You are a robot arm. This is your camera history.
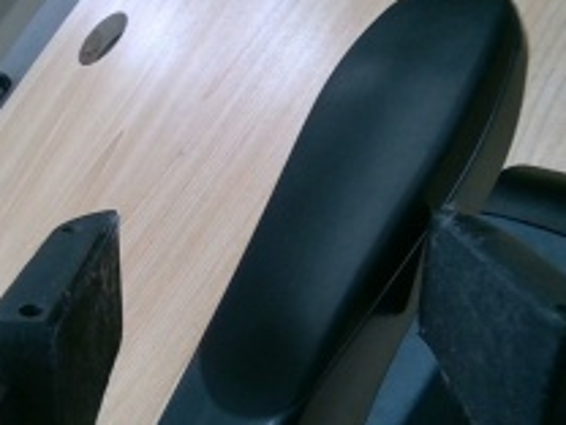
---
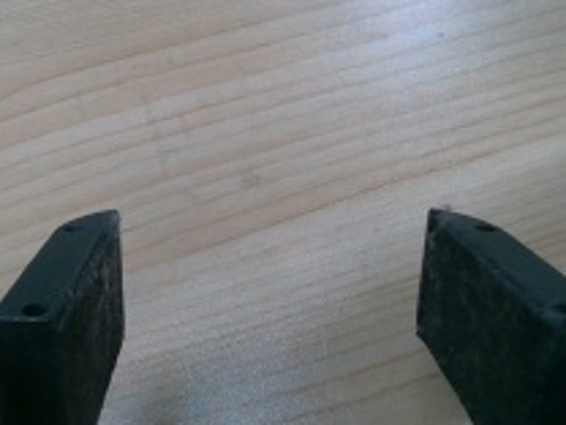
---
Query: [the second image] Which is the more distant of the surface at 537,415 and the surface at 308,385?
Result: The surface at 308,385 is more distant.
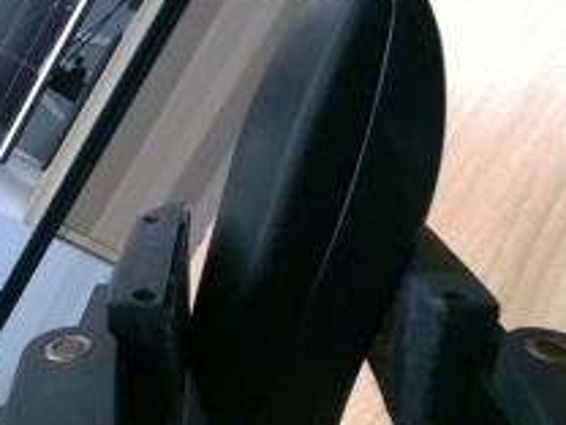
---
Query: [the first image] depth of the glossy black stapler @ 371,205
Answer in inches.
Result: That's 3.8 in.
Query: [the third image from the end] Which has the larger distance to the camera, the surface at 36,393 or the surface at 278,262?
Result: The surface at 278,262, by depth.
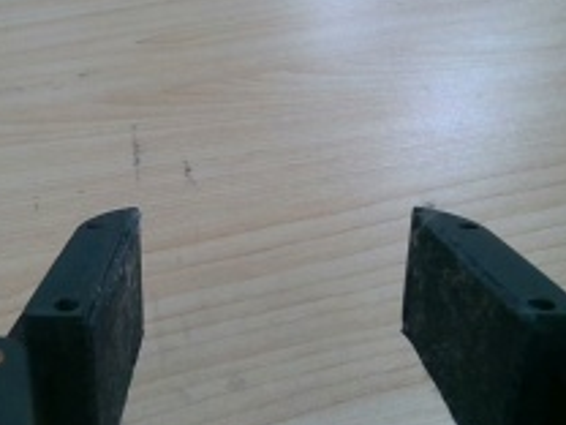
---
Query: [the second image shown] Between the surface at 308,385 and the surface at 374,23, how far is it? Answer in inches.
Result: About 4.8 in apart.
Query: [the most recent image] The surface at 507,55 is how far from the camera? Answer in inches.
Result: Depth: 12.4 in.
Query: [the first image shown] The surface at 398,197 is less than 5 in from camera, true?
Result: Yes.
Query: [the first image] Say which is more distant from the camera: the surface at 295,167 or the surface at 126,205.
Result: The surface at 126,205, it's more distant.
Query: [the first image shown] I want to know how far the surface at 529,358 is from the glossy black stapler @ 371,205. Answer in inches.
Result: The distance is about 1.3 in.
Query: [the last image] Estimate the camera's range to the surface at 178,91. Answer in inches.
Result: Around 11.5 in.
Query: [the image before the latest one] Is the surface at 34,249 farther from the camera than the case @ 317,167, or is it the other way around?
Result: The surface at 34,249 is the more distant one.
